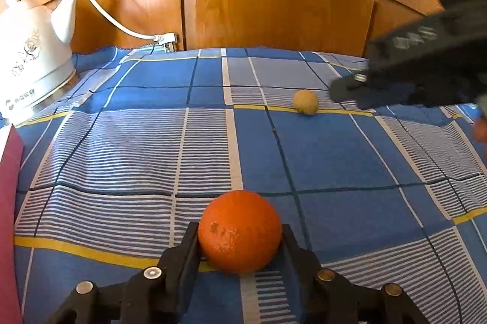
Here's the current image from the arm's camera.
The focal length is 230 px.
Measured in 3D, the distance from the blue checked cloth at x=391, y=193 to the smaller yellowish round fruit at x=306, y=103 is 11.7 cm.
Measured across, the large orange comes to 3.7 cm.
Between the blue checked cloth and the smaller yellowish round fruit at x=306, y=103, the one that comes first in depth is the blue checked cloth.
